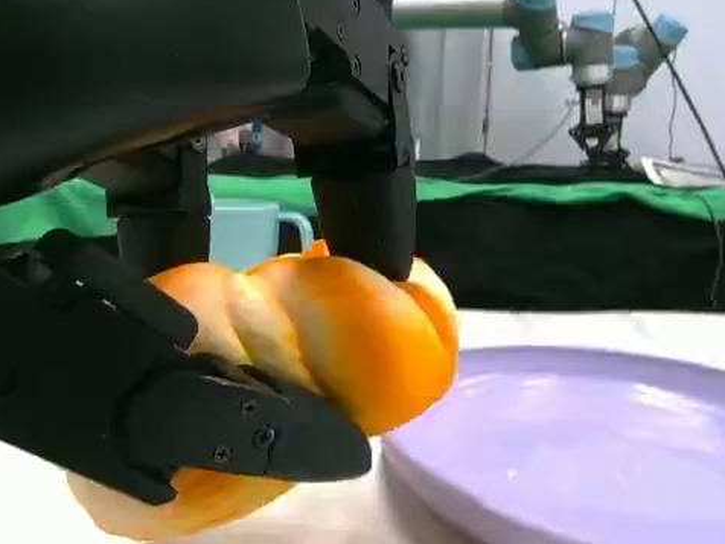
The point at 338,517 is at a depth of 21.7 cm.
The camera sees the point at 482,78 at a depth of 209.1 cm.
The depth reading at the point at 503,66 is 208.8 cm.
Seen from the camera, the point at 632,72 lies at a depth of 130.4 cm.
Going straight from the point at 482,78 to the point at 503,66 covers 8.4 cm.
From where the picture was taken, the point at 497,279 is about 80.9 cm away.
